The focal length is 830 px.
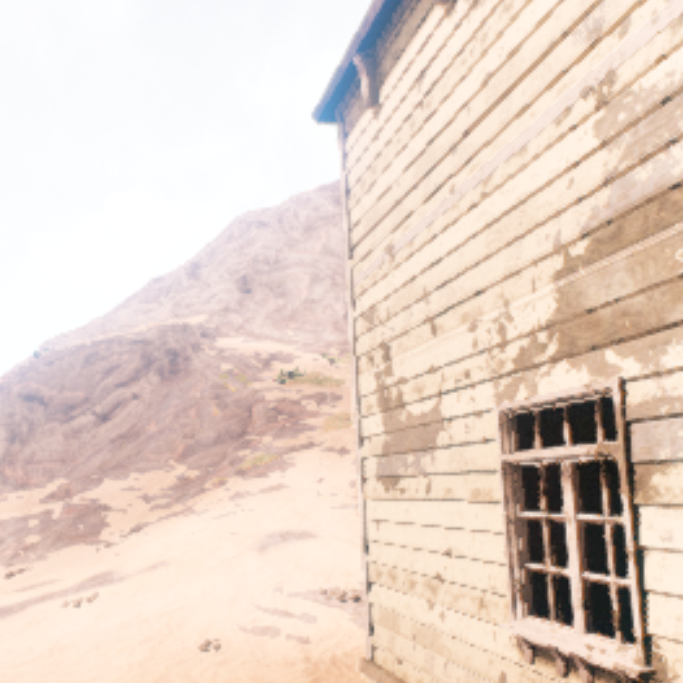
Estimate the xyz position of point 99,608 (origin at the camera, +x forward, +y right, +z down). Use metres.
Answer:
(14.36, -4.43, 4.90)

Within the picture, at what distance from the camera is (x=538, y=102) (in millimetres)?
5638

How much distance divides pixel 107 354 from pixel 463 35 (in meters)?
32.5

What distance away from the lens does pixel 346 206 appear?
9.51m

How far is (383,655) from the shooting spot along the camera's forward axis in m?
8.44

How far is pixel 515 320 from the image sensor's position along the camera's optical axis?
587cm

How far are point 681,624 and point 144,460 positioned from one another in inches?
1004

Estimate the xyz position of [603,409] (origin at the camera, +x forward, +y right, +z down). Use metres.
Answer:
(5.09, 1.40, 0.40)

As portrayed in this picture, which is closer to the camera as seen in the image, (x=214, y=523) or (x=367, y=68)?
(x=367, y=68)

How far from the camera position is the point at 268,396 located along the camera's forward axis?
30589 mm

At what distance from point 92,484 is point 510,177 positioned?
24.9 metres

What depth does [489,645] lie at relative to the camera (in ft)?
20.3

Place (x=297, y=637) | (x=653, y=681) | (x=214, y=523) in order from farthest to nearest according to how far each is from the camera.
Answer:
(x=214, y=523) > (x=297, y=637) > (x=653, y=681)

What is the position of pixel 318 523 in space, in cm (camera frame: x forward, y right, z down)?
(1848, -65, 405)

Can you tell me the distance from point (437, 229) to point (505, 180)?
1.15 metres

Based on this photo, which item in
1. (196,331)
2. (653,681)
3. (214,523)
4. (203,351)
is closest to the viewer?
(653,681)

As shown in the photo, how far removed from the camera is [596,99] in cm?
503

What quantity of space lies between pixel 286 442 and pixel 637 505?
69.6 ft

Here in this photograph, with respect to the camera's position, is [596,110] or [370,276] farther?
[370,276]

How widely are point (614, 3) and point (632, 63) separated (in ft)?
1.31

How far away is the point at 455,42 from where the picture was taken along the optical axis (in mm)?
6813

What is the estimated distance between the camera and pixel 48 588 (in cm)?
1687
